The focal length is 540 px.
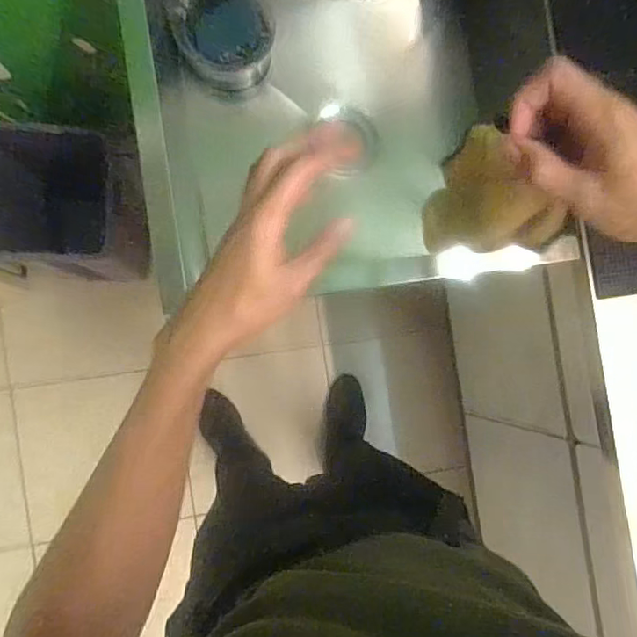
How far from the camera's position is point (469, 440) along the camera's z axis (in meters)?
1.423

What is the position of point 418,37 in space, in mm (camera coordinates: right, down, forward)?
(196, -535, 1053)

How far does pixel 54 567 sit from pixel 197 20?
80.7cm

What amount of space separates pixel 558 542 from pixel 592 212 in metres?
0.923

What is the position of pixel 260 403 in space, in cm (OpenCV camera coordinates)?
(-15.6, 24.2, 153.2)

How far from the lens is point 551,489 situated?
1072 mm

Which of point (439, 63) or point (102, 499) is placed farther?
point (439, 63)

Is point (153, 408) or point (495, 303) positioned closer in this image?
point (153, 408)

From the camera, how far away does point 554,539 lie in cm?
104.1

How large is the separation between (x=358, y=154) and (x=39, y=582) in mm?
818

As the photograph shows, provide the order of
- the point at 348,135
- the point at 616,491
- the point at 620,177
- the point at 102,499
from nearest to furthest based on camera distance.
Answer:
the point at 620,177
the point at 102,499
the point at 616,491
the point at 348,135

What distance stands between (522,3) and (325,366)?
97.0 centimetres

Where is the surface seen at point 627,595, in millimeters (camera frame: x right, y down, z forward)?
(429, 384, 691)

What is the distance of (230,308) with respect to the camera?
1.268 ft

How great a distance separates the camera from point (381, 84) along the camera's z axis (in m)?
1.122

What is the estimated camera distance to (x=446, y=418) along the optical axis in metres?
1.563

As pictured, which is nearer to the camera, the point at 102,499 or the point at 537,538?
the point at 102,499

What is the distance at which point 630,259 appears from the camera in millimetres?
631

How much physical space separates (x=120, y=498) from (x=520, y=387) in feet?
3.435

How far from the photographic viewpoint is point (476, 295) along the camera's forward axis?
53.58 inches

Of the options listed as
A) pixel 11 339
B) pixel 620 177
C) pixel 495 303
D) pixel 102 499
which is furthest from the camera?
pixel 11 339

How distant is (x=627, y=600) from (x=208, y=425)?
1059 mm

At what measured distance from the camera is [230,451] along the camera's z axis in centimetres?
147.6
